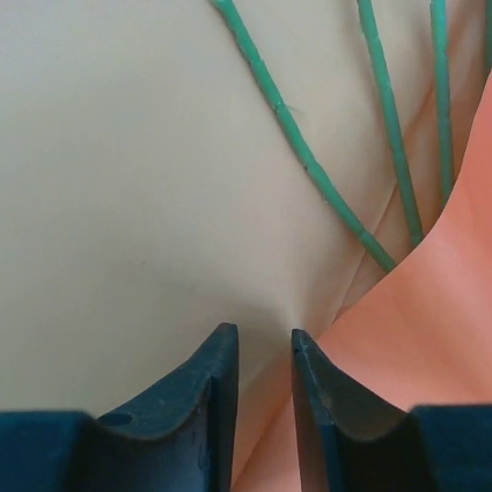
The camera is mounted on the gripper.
* **the thin green stem at column 375, row 249 approach depth from the gripper tips (inches):** 1.4
* **required lateral move for the thin green stem at column 375, row 249:** right
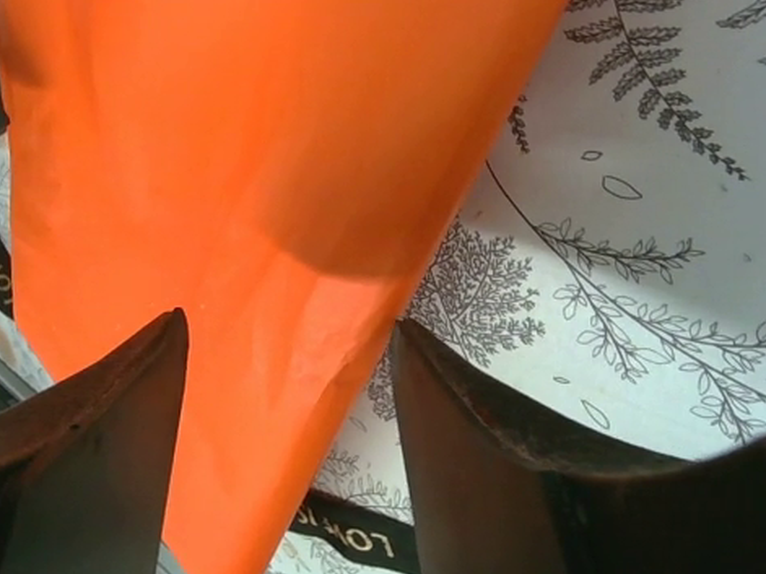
* **the orange paper at column 267, row 62 approach depth from the gripper tips (inches):** 1.8
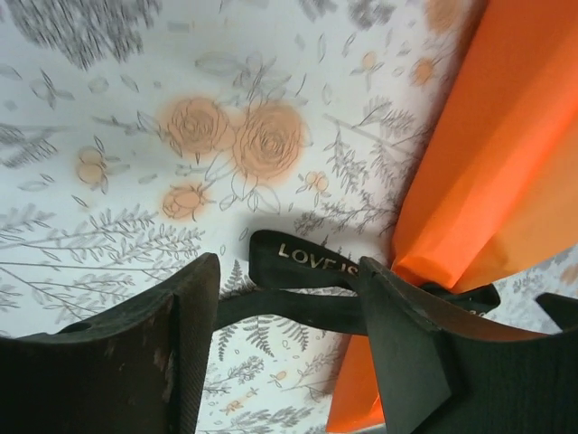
* **the orange paper at column 490, row 208 approach depth from the gripper tips (inches):** 2.4
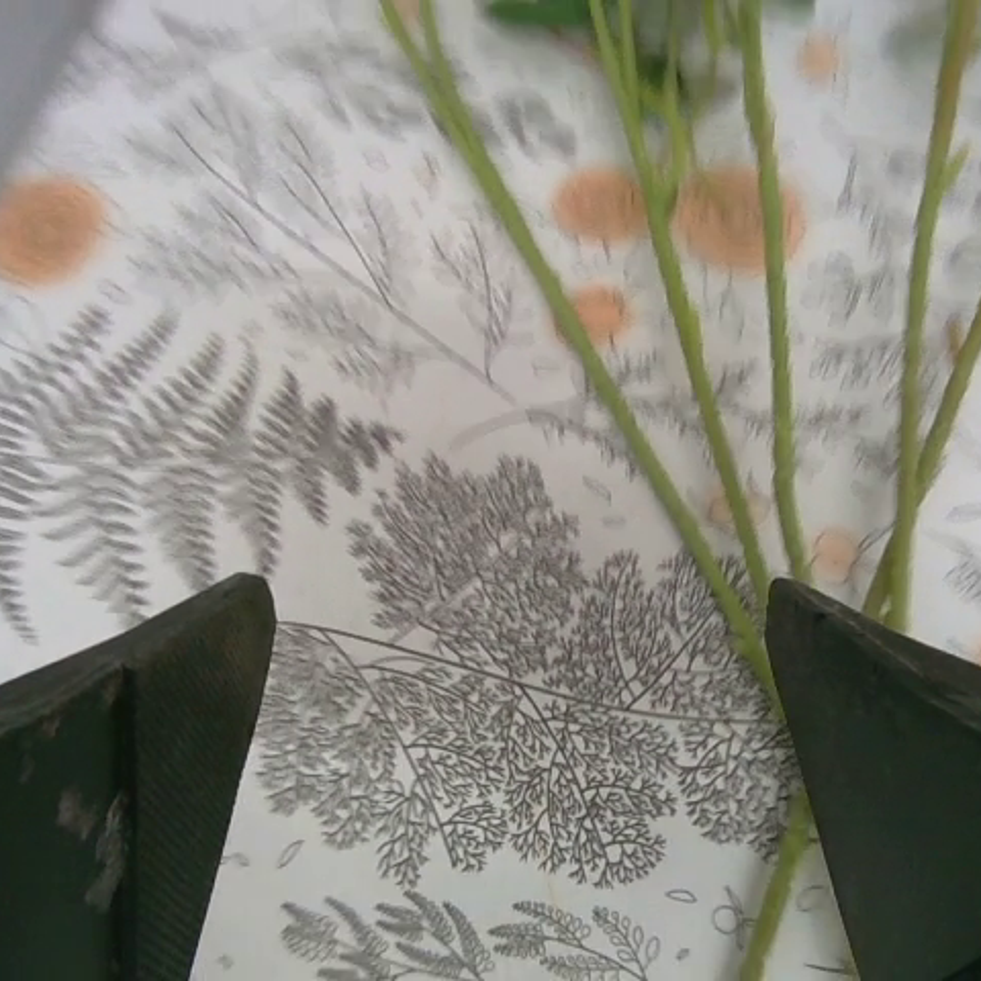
* **the flower stem at column 432, row 72 approach depth from the gripper tips (inches):** 7.6
